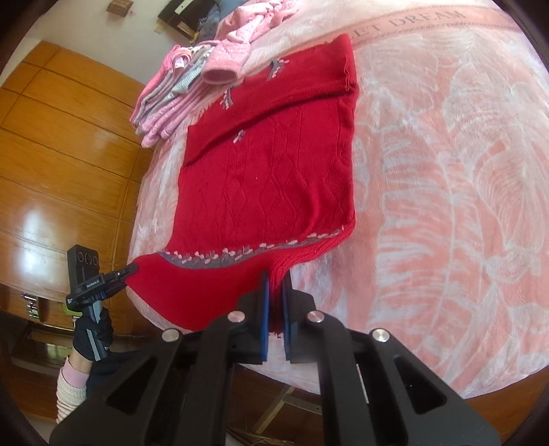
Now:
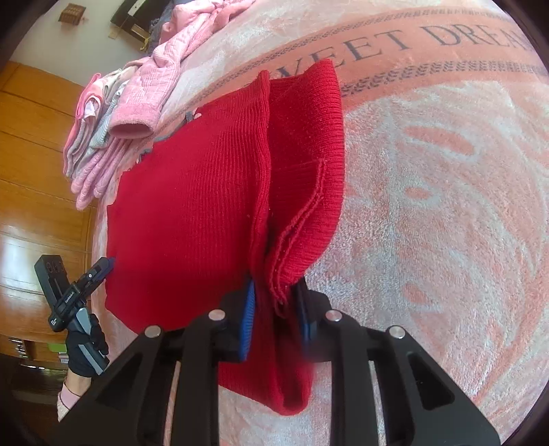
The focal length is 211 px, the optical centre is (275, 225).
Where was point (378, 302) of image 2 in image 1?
[372, 86]
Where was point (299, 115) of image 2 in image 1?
[336, 49]
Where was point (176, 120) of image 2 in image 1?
[261, 67]
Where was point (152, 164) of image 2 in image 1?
[246, 86]
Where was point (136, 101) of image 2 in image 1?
[225, 58]
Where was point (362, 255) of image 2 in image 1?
[364, 78]
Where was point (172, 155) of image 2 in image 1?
[265, 77]
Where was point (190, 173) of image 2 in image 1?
[286, 74]
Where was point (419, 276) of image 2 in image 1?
[384, 78]
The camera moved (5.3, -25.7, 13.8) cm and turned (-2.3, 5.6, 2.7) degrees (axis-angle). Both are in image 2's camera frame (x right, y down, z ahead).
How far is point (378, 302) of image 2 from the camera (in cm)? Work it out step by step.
In image 1: (372, 86)
Lens distortion: too large to triangulate
Depth by eye ≈ 9.7 cm
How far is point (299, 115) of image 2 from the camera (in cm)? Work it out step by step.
In image 1: (336, 49)
Lens distortion: too large to triangulate
Depth by eye ≈ 12.4 cm
